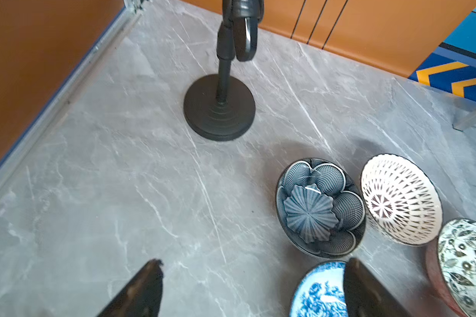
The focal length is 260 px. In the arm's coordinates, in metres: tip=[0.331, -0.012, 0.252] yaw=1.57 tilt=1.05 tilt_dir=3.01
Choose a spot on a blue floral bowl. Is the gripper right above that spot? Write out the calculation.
Blue floral bowl: pixel (317, 315)
Going straight down, the gripper lands at: (210, 293)
Gap right in the picture ≈ 0.121 m
Gap up in the picture ≈ -0.020 m
Picture right, in the arm's axes = (cos(yaw), sin(yaw)) = (cos(1.57), sin(1.57)) = (0.001, 1.000)
Picture up, in the arm's axes = (-sin(yaw), cos(yaw)) = (-1.000, 0.001)
Move = gap right × picture right + gap up × picture up = 0.121 × (0.001, 1.000) + (-0.020) × (-1.000, 0.001) = (0.020, 0.121) m
Target = tip + move = (0.331, -0.012) + (0.020, 0.121) = (0.351, 0.109) m
Distance to move = √(0.020² + 0.121²) = 0.123 m
Lined up (within 0.02 m)? 0.123 ≥ 0.02, so no
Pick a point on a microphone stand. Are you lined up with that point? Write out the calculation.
Microphone stand: pixel (219, 113)
Going straight down, the gripper lands at: (210, 293)
Gap right in the picture ≈ -0.007 m, after correcting for the viewing angle (in raw pixels, the point is right of the landing spot)
Gap up in the picture ≈ 0.215 m
Picture right, in the arm's axes = (cos(yaw), sin(yaw)) = (cos(1.57), sin(1.57)) = (0.001, 1.000)
Picture up, in the arm's axes = (-sin(yaw), cos(yaw)) = (-1.000, 0.001)
Move = gap right × picture right + gap up × picture up = -0.007 × (0.001, 1.000) + 0.215 × (-1.000, 0.001) = (-0.215, -0.007) m
Target = tip + move = (0.331, -0.012) + (-0.215, -0.007) = (0.116, -0.019) m
Distance to move = √((-0.215)² + (-0.007)²) = 0.215 m
Lined up (within 0.02 m)? 0.215 ≥ 0.02, so no
